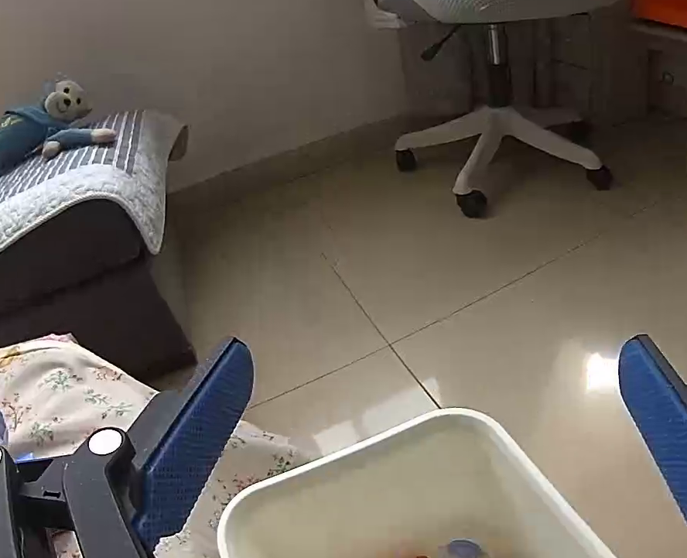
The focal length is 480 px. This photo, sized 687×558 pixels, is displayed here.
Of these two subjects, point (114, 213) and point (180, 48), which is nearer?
point (114, 213)

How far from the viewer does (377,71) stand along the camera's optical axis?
1.30 metres

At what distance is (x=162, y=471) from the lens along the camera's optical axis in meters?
0.08

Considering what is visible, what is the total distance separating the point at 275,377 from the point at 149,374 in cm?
23.9

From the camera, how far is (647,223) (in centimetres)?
84.2

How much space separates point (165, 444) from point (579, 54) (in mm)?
1404

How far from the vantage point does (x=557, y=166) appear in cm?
109.6

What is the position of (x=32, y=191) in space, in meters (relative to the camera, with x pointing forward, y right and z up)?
(0.623, -0.494, 0.112)

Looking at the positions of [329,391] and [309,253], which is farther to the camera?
[309,253]

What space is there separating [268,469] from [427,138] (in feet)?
3.20

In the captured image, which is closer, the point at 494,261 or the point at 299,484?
the point at 299,484

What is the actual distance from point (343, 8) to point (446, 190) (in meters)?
0.59

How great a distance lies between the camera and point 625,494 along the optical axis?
1.532 ft

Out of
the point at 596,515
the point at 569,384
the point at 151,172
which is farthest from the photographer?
the point at 151,172

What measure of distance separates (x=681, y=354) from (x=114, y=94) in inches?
53.39

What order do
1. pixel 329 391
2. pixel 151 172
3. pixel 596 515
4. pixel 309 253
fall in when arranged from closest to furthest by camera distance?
pixel 596 515
pixel 329 391
pixel 151 172
pixel 309 253

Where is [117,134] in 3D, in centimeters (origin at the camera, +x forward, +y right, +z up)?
(79.7, -43.6, 24.9)

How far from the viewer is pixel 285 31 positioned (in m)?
1.15

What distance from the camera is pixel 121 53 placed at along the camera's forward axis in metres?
1.04

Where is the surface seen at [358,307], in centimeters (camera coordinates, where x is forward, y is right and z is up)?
(87.0, 2.7, -5.2)

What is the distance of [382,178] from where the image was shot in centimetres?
124.3

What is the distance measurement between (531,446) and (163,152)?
2.907ft

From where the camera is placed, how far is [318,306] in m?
0.90
